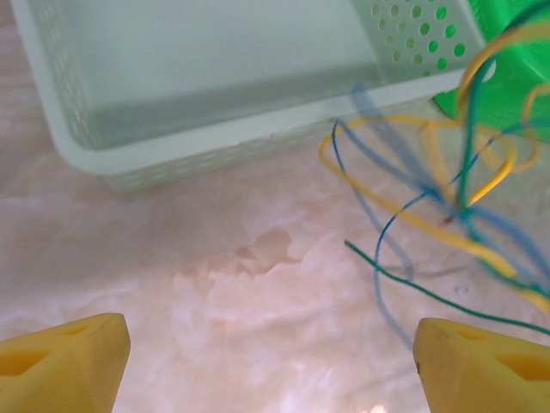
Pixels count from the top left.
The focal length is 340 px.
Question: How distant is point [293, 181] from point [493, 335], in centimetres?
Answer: about 18 cm

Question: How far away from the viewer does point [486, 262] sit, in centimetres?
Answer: about 28 cm

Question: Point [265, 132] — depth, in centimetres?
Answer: about 16 cm

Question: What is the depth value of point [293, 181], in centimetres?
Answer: about 25 cm

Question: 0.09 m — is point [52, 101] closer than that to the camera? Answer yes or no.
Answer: no

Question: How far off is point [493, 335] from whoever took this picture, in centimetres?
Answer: about 8 cm

